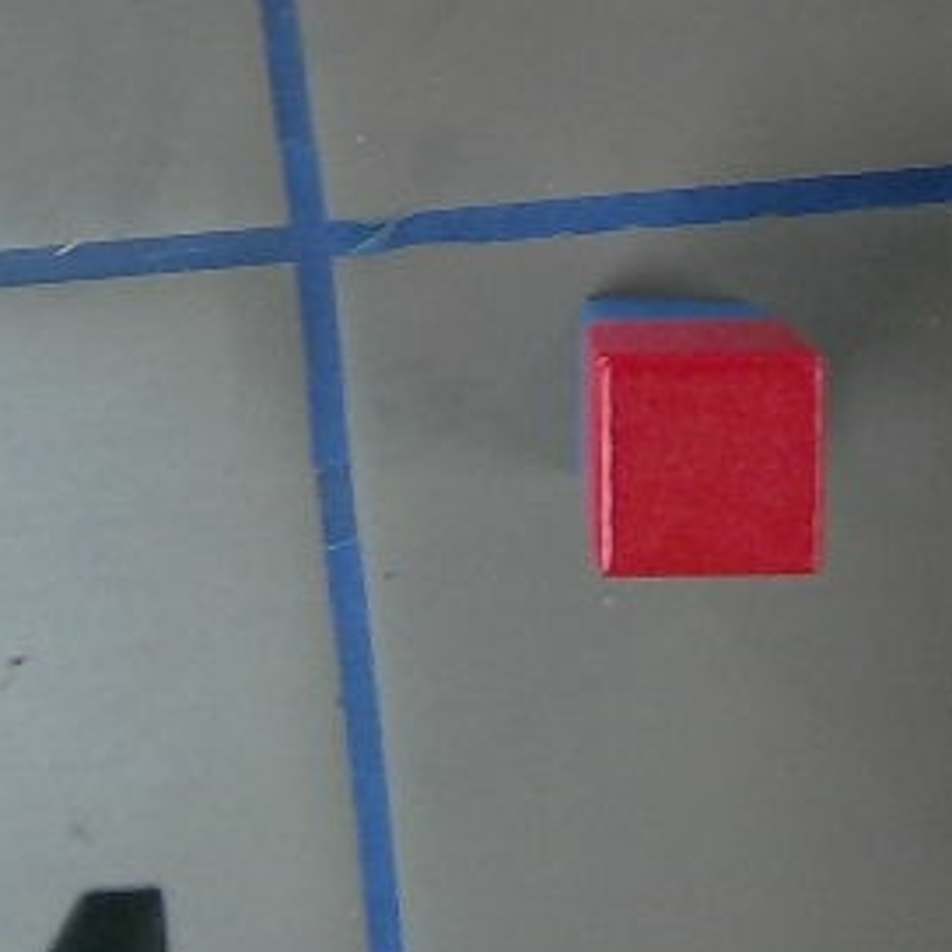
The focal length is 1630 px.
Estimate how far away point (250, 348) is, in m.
0.440
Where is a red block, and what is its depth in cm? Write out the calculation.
Pixel: (708, 407)
Opposite edges: (589, 446), (820, 446)
Apparent size = 820 - 589 = 231 px
True size: about 4.9 cm
Depth = focal length * true size / apparent size = 1630 * 4.9 / 231 = 34.6 cm
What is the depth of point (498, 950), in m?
0.469
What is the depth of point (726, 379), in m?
0.342
